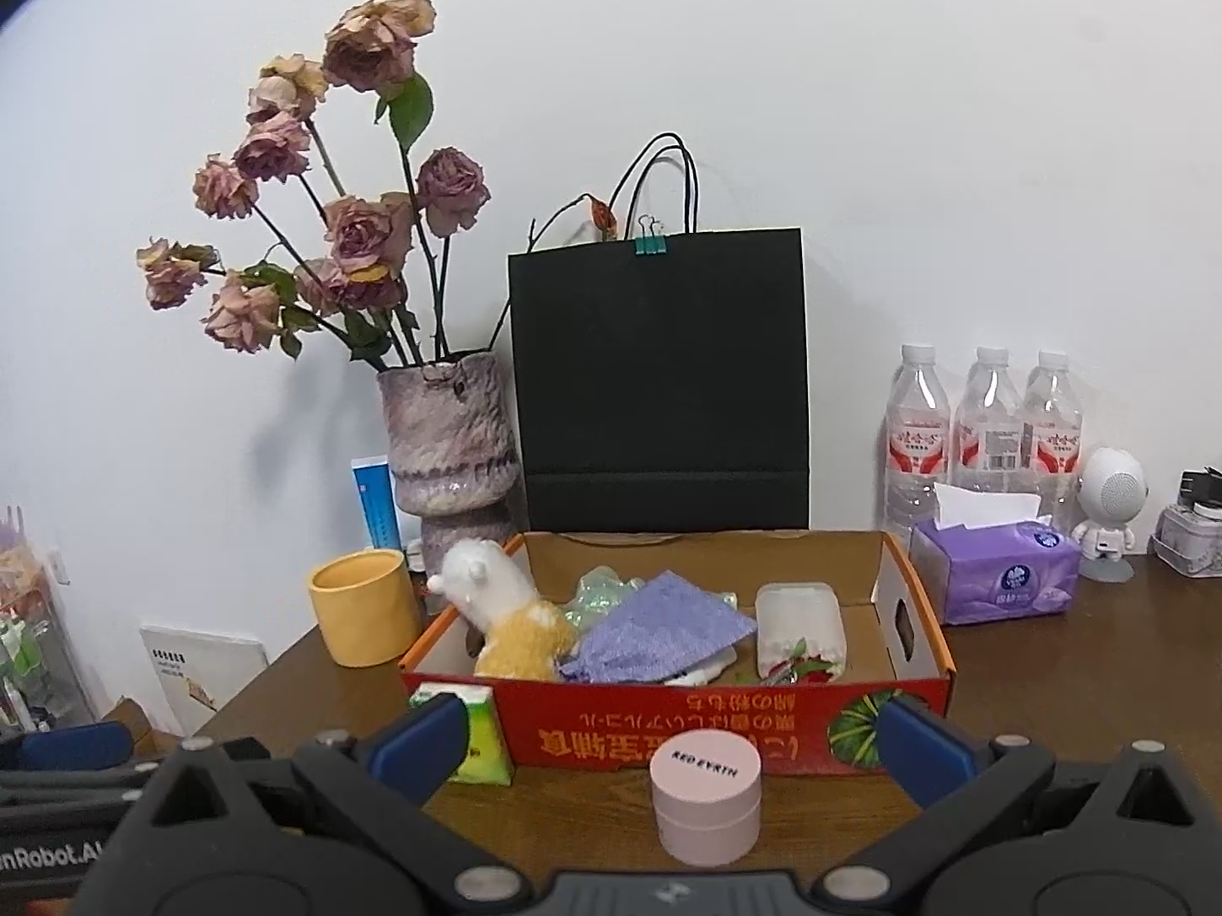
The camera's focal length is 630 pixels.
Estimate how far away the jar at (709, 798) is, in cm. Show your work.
Real size ≈ 5.4 cm
Edges: (651, 798), (761, 798)
Apparent size = 761 - 651 = 110 px
Distance from the camera = focal length · real size / apparent size = 630 · 5.4 / 110 = 30.9 cm
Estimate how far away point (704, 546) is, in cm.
54.5
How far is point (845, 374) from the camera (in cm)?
59.8
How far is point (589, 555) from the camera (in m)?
0.565
